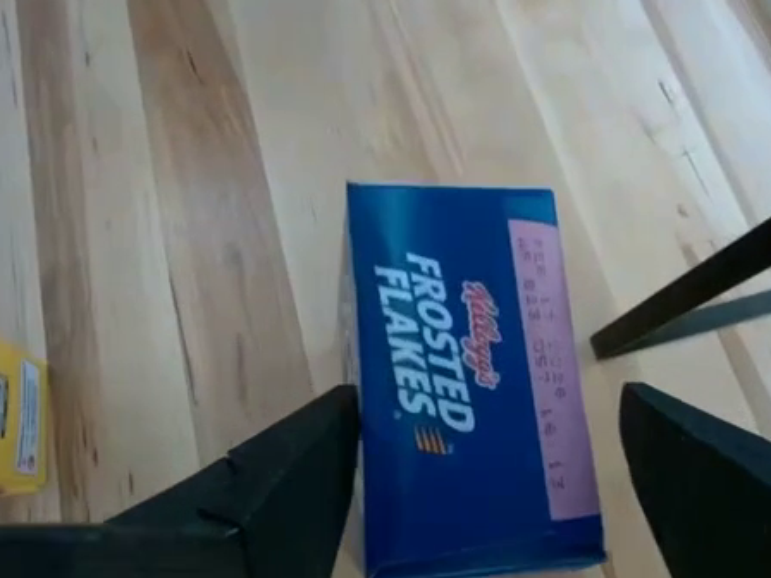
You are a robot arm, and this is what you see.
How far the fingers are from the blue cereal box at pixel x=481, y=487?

0.9 in.

